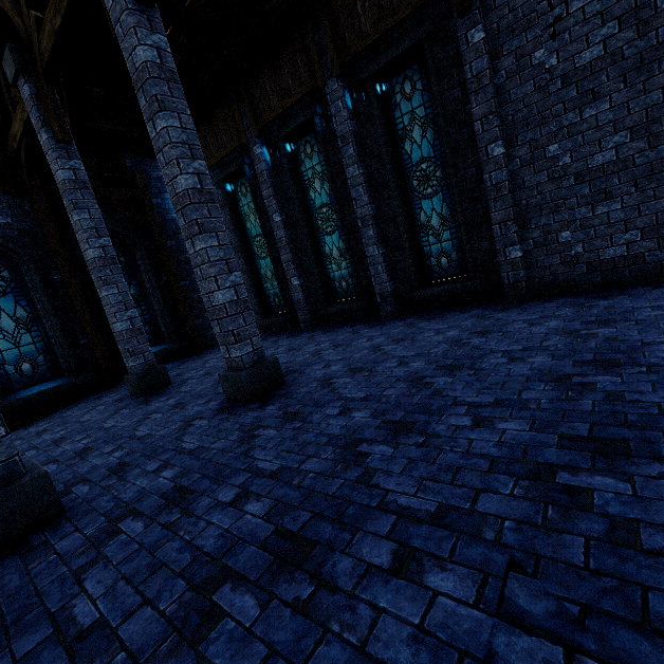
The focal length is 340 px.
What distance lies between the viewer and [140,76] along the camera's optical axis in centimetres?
450

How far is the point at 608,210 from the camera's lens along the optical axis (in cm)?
570

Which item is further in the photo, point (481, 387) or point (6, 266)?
point (6, 266)

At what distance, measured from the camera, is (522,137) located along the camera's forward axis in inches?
240

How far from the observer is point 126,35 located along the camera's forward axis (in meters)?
4.41

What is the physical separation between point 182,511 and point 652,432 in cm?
351

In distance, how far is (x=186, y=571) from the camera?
2.14 metres

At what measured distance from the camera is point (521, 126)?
606cm

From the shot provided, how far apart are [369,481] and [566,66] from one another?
7099 millimetres

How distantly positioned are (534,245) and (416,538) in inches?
250

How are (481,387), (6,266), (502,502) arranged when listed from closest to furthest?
1. (502,502)
2. (481,387)
3. (6,266)

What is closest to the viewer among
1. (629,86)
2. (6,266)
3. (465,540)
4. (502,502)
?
(465,540)

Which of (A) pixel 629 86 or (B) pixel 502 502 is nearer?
(B) pixel 502 502

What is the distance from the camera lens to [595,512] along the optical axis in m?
1.78

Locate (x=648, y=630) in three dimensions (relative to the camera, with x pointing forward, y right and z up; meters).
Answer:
(1.25, 1.17, -1.10)

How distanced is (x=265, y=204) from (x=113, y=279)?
4.77 metres

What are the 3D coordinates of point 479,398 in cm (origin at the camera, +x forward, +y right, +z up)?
(334, 145, -65)

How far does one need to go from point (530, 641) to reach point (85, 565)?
2.86 metres

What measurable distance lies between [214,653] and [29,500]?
264cm

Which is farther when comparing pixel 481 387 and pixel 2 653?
pixel 481 387

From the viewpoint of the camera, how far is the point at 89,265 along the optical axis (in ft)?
24.1

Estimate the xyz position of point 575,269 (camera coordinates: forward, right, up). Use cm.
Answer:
(620, 445, 115)

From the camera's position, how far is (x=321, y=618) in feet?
5.32
